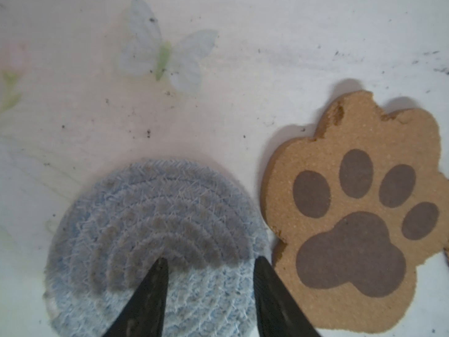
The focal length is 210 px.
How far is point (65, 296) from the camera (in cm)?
9.6
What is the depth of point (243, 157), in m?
0.103
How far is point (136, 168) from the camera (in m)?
0.092
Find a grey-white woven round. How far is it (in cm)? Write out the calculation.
Pixel: (167, 208)
Endpoints: (49, 252), (269, 252)
Span in pixels = 269 - 49 = 220 px
Real span ≈ 10.2 cm
Distance = focal length · real span / span in pixels = 210 · 10.2 / 220 = 9.7 cm
